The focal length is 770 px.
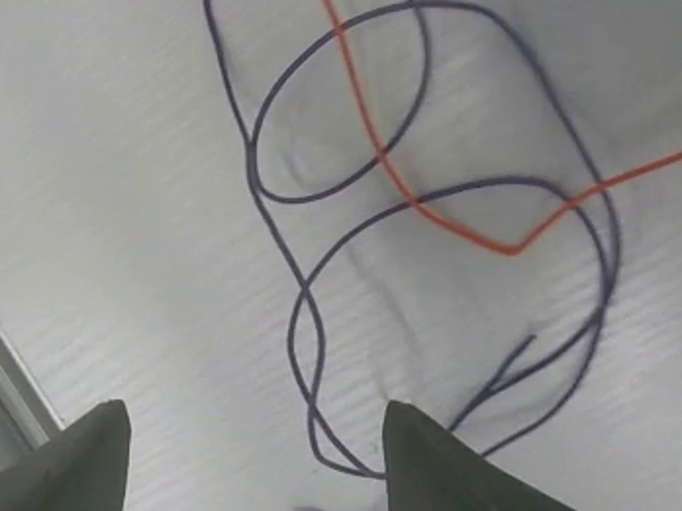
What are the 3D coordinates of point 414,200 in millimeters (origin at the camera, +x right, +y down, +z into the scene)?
(21, -15, 230)

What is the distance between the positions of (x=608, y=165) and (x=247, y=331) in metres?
0.117

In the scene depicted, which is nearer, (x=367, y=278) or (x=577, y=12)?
(x=577, y=12)

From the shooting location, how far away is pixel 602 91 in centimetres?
21.5

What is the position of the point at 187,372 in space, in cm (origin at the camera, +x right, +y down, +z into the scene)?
(-5.3, 4.0, 25.7)

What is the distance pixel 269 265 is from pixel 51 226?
79mm

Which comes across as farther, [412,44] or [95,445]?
[412,44]

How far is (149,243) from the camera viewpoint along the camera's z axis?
0.250 meters

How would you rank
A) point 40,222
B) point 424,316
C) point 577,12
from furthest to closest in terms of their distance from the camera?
1. point 40,222
2. point 424,316
3. point 577,12

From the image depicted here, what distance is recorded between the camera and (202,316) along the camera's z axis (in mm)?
252

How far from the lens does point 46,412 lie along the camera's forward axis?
0.274 metres

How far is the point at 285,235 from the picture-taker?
0.240m

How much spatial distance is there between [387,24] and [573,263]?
0.085 metres

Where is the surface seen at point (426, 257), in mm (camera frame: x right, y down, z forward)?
(25, 1, 233)

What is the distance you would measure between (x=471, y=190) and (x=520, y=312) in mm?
38

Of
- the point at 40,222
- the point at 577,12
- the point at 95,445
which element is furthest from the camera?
the point at 40,222

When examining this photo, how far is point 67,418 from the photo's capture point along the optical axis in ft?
0.891

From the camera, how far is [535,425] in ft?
0.773

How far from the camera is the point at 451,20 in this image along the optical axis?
219 millimetres

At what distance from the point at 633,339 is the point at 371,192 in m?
0.086

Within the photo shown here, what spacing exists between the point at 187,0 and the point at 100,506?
0.533ft

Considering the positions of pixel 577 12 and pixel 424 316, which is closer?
pixel 577 12

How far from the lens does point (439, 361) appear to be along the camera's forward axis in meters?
0.238
